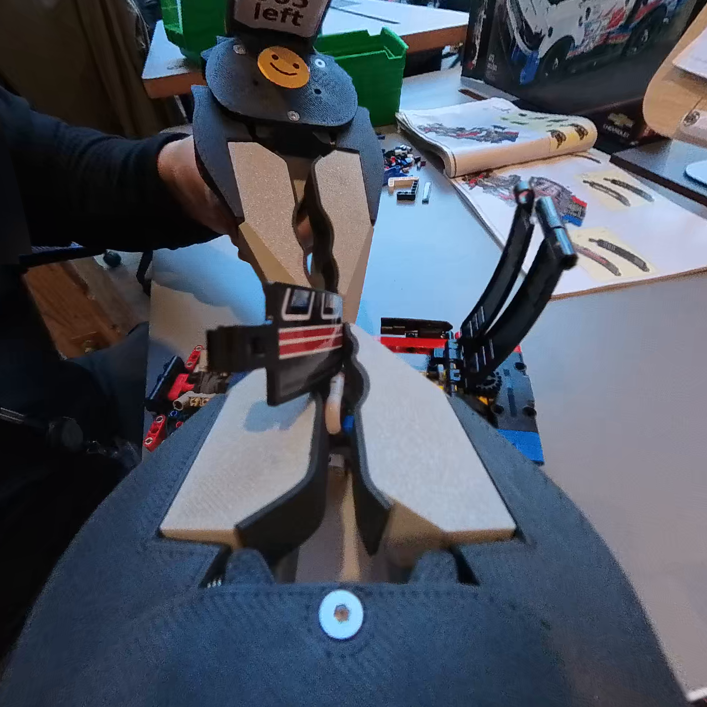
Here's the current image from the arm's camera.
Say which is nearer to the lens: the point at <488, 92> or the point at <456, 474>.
the point at <456, 474>

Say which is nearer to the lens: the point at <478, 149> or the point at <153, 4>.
the point at <478, 149>

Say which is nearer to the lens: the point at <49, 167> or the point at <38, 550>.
the point at <38, 550>

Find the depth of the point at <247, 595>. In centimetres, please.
5.0 centimetres

